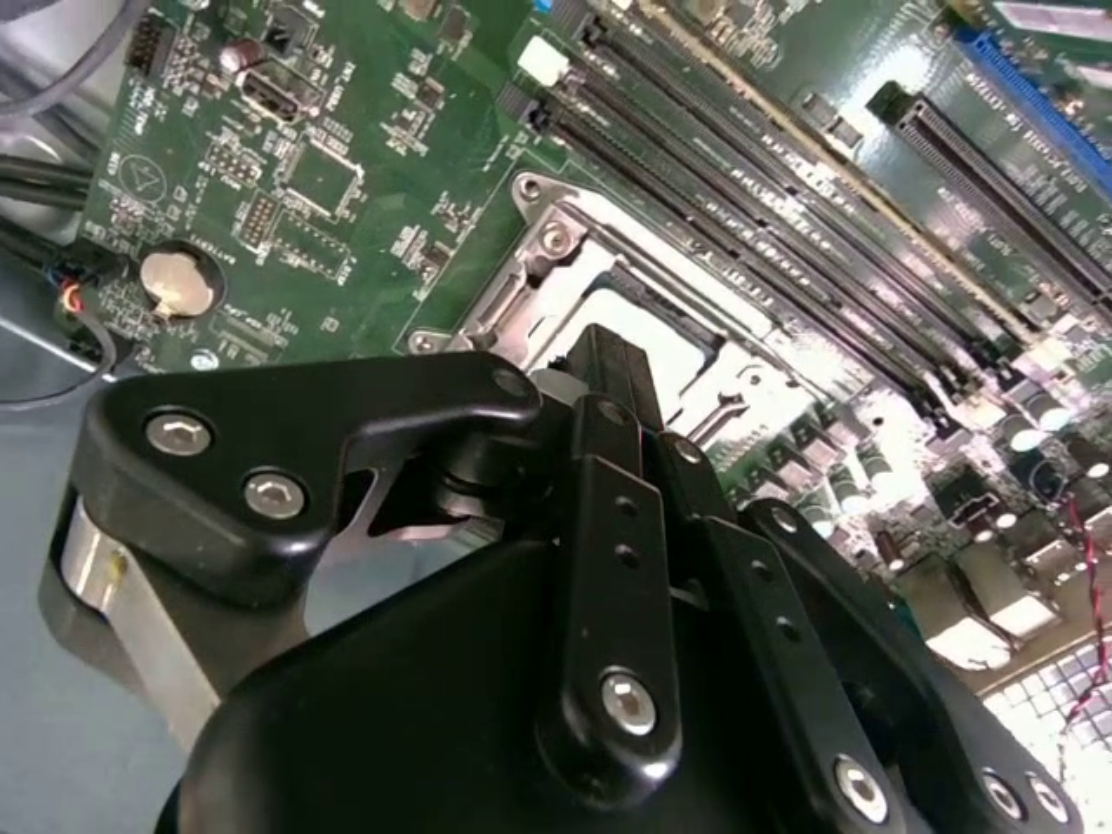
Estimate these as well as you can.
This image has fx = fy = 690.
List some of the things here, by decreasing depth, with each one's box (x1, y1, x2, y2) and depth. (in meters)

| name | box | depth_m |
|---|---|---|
| gray cable | [0, 311, 118, 415] | 0.196 |
| red wire | [1058, 497, 1110, 782] | 0.187 |
| red wire | [61, 281, 83, 314] | 0.179 |
| black memory slot | [572, 76, 968, 394] | 0.177 |
| black memory slot | [542, 109, 942, 412] | 0.177 |
| green motherboard | [82, 0, 1112, 551] | 0.173 |
| black memory slot | [586, 28, 1003, 365] | 0.162 |
| black expansion slot | [870, 83, 1112, 323] | 0.157 |
| blue connector slot | [956, 26, 1112, 200] | 0.144 |

